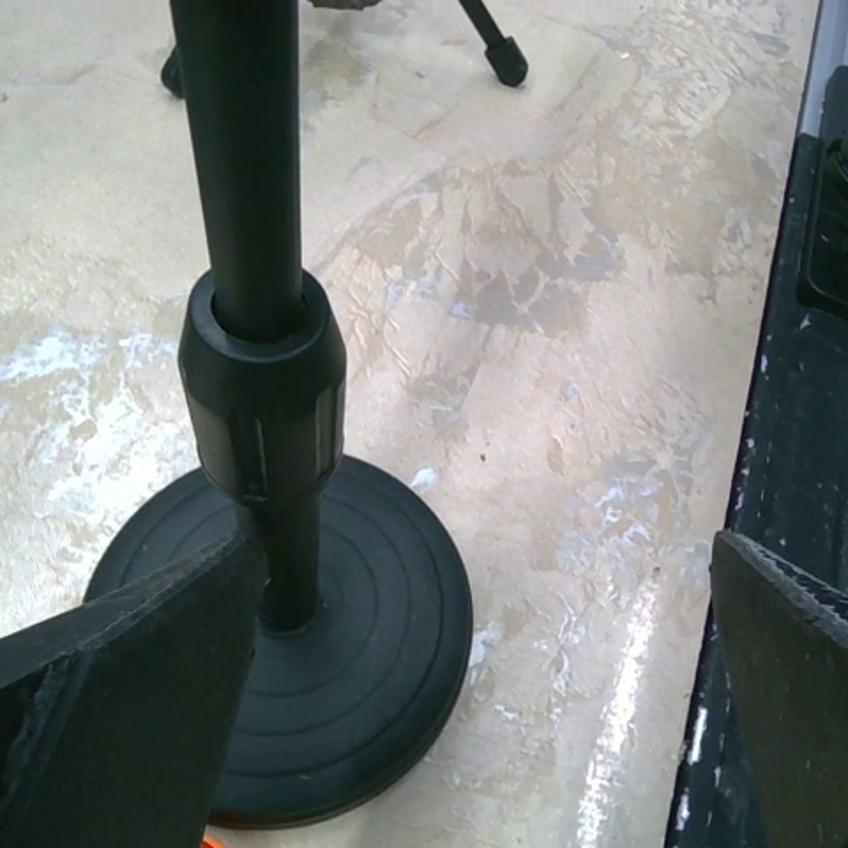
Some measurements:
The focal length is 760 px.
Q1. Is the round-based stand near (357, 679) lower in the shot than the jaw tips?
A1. yes

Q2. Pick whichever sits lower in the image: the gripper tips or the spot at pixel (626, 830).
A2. the spot at pixel (626, 830)

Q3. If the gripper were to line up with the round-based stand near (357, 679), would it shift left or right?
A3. left

